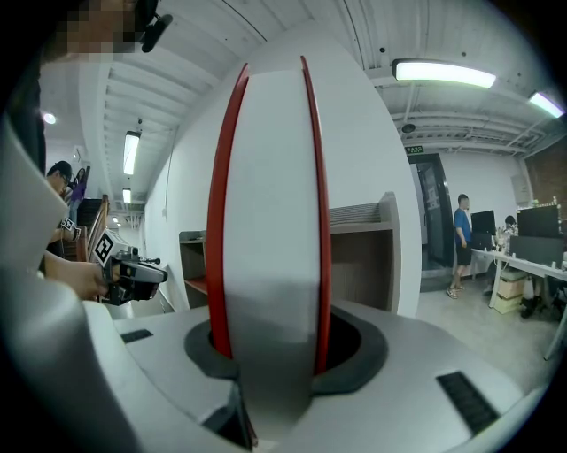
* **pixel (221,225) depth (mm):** 62
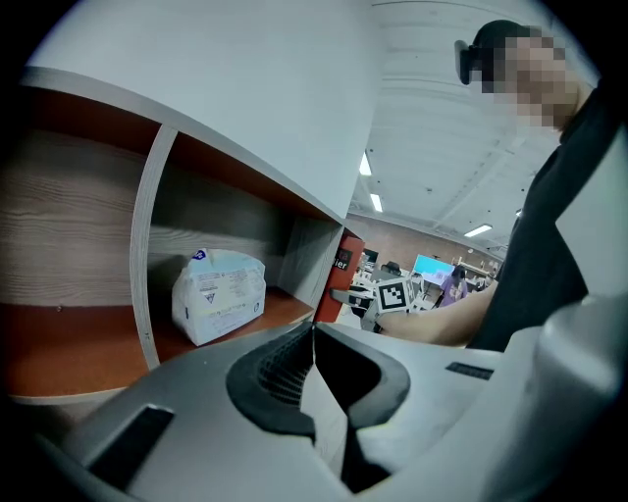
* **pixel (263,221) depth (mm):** 301
